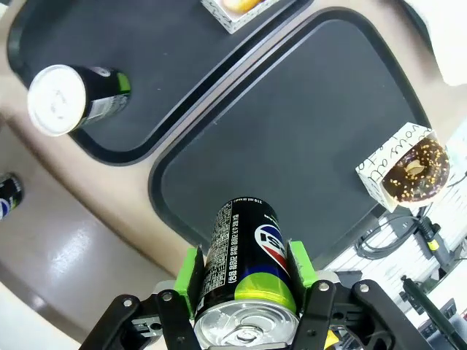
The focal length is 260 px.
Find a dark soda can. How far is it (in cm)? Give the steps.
Position in the image: (244, 236)
Edges: (203, 273), (288, 273)
Size in the image = 288 − 203 = 85 px
True size ≈ 4.0 cm
Depth = focal length × true size / size in the image = 260 × 4.0 / 85 = 12.2 cm
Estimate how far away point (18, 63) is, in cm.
22.9
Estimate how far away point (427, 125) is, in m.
0.299
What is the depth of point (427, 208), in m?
0.534
